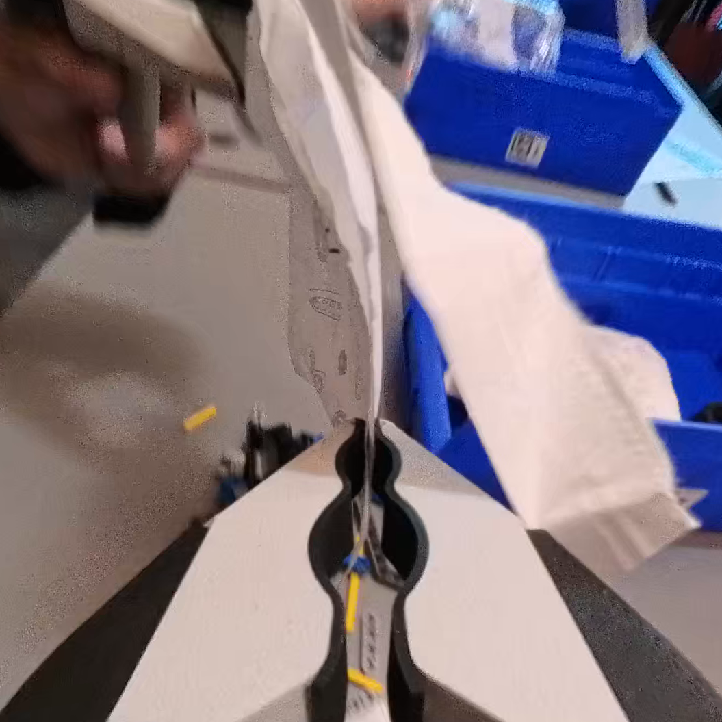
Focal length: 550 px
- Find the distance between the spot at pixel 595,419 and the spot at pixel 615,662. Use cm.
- 6.9 cm
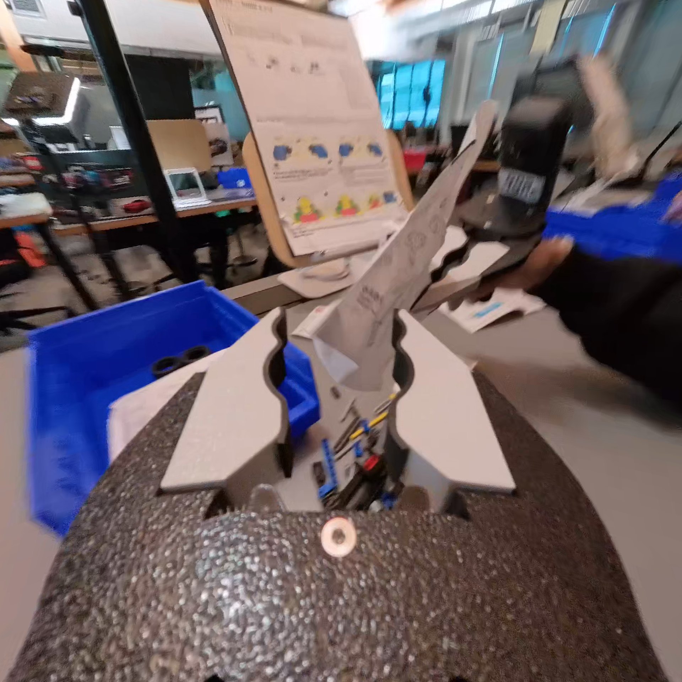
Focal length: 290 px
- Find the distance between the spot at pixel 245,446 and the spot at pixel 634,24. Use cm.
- 770.0 cm
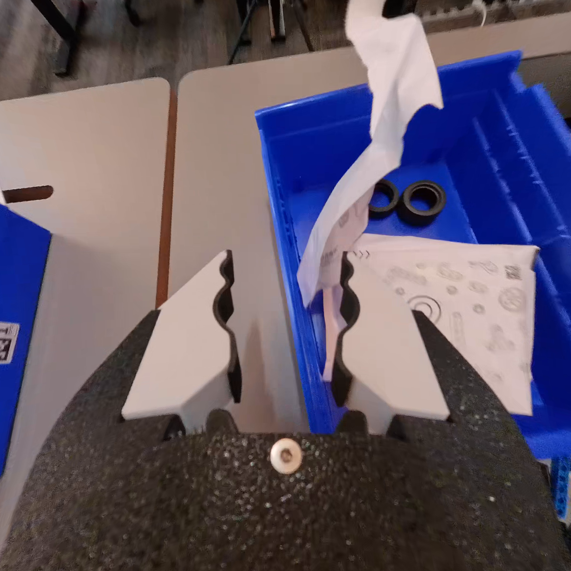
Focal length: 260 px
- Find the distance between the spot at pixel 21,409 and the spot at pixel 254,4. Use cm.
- 158.5 cm
